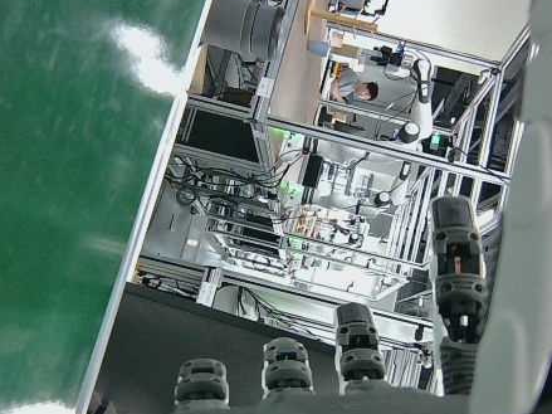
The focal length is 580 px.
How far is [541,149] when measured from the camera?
0.234 feet

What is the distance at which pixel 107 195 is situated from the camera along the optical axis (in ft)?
0.698

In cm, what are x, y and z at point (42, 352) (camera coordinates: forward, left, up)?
(19.2, 7.5, -4.7)

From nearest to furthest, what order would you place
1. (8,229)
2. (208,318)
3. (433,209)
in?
(8,229) → (433,209) → (208,318)

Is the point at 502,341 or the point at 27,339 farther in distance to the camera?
the point at 27,339

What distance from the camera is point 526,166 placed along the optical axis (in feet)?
0.239

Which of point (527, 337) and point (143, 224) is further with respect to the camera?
point (143, 224)

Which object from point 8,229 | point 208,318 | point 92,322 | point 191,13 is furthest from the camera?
point 208,318

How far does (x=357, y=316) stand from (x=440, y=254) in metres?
0.055

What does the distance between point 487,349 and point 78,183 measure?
14.5 centimetres

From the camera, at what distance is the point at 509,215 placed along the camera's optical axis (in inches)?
2.91

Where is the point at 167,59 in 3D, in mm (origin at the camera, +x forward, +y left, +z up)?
(243, 43, 59)

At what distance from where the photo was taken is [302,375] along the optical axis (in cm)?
21.5

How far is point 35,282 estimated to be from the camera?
0.173 meters

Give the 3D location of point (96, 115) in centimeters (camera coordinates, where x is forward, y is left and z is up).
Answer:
(18.5, 5.5, 2.8)

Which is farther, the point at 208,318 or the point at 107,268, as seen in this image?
the point at 208,318

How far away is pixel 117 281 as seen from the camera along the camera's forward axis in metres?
0.249

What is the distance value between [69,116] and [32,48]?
0.097 ft

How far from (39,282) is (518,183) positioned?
0.477ft

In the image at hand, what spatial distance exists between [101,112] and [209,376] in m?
0.091

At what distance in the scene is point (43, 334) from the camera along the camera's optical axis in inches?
7.45

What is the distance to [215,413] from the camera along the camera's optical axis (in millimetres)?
90
